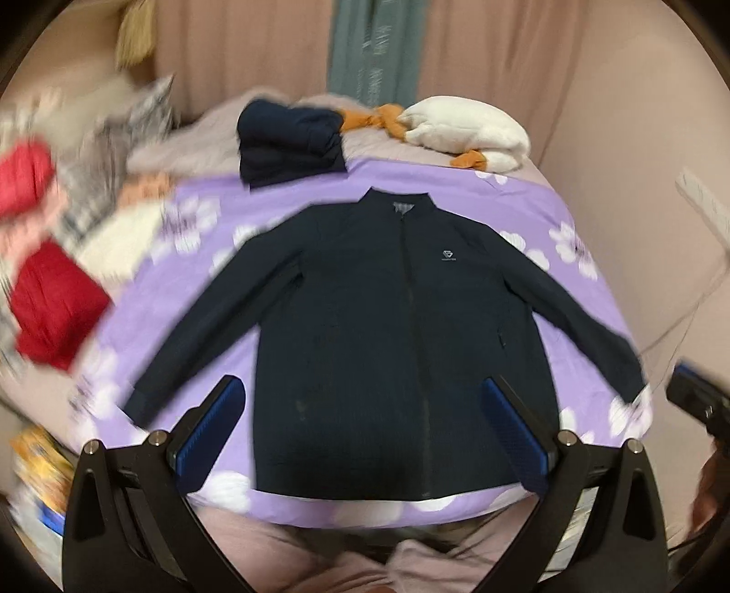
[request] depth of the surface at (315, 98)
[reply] 1105 mm.
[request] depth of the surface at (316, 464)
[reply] 313 mm.
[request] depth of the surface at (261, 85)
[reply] 1044 mm.
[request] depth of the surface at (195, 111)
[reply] 1058 mm.
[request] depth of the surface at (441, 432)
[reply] 351 mm.
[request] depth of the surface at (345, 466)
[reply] 315 mm.
